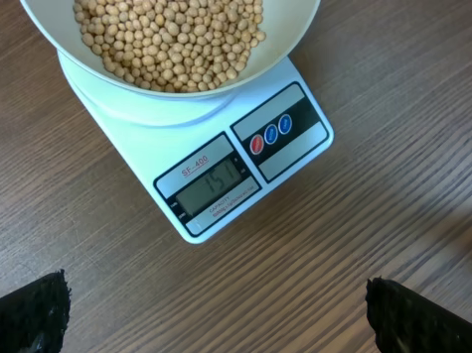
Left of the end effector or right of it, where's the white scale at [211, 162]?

Left, judging by the image.

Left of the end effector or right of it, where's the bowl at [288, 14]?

Right, judging by the image.

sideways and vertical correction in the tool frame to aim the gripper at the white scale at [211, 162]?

The gripper should go 0.4 inches to the left and 1.0 inches down.

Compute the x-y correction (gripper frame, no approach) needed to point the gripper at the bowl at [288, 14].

Aligning the claw with the bowl at [288, 14] in the gripper frame takes 1.6 inches to the right and 3.0 inches up.

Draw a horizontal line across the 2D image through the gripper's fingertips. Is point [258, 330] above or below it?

In the 2D image, point [258, 330] is below the gripper's fingertips.

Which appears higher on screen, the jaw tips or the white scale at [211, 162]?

In the image, the white scale at [211, 162] appears higher than the jaw tips.

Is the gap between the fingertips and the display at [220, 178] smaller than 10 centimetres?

No.

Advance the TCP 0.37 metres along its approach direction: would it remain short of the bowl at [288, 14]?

No.

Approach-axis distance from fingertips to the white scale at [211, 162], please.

Roughly 6.3 inches ahead of the tips.

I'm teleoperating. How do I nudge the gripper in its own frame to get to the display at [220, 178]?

Measured from the fingertips in the gripper frame, the display at [220, 178] lies 0.2 inches to the left, 1.5 inches down and 6.2 inches forward.

